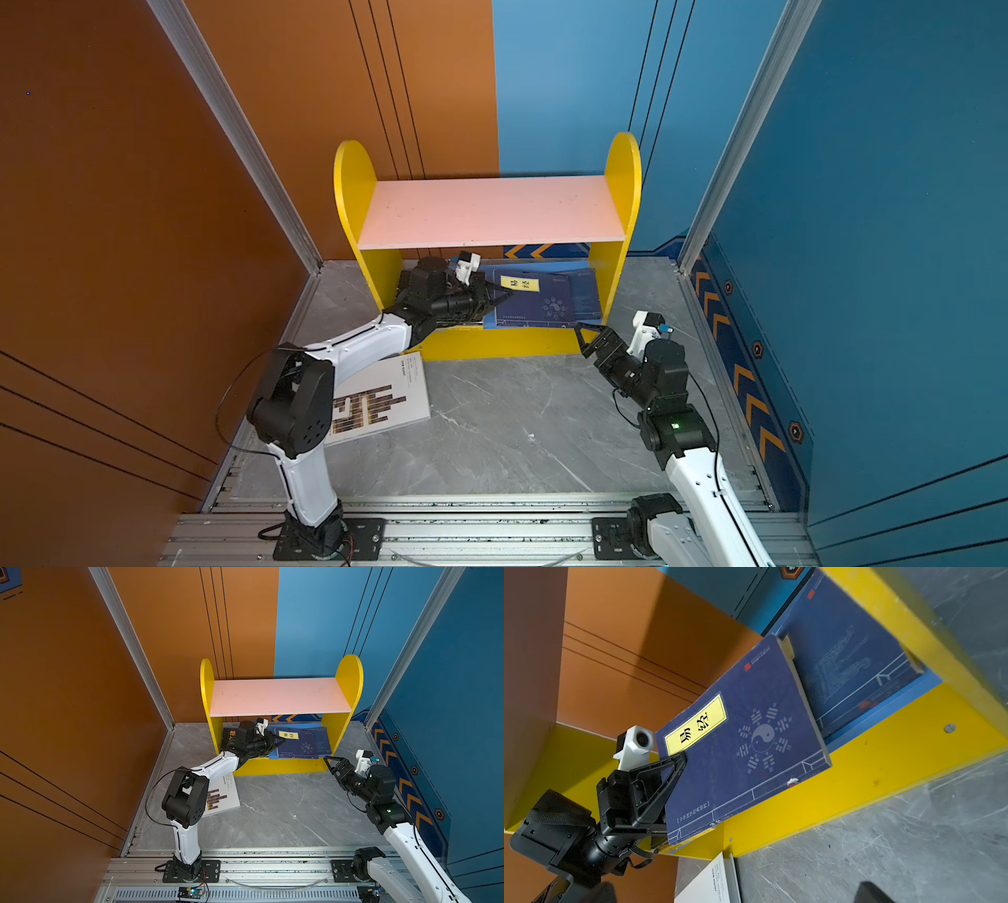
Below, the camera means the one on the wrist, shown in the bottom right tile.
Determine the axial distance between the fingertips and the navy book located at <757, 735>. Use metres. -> 0.146 metres.
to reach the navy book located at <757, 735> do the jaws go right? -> yes
